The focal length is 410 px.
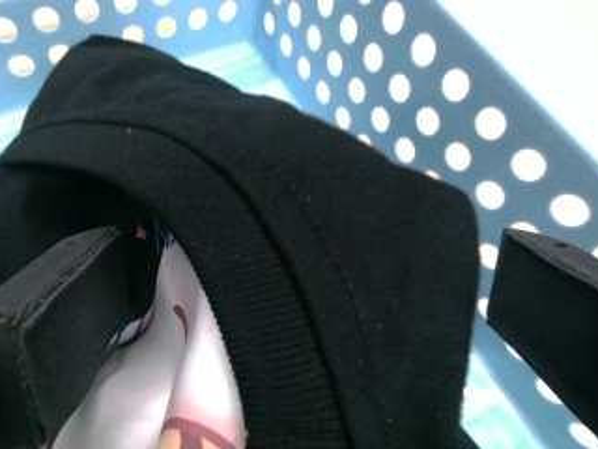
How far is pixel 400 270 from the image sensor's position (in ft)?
0.241

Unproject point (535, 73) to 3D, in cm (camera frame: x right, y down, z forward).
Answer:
(13.7, -8.7, 24.3)

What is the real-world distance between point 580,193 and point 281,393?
0.091 meters

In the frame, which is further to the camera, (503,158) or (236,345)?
(503,158)

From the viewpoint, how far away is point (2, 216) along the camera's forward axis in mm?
84

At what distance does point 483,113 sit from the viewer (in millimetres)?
117

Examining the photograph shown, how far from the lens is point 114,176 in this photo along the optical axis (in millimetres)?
67

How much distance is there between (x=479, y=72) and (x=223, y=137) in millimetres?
77

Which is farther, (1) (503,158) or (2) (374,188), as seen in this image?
(1) (503,158)

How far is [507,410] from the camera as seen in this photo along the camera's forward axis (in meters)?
0.151

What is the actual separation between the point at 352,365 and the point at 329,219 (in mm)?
24

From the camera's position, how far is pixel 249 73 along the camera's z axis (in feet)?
0.650

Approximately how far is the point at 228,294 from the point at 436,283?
38 mm

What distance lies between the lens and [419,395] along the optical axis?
2.63 inches

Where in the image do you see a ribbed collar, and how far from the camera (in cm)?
[270, 281], 6.4 cm

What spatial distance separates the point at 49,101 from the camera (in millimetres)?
108

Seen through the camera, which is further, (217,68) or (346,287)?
(217,68)

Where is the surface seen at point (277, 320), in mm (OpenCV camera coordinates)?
(-3, 15, 62)
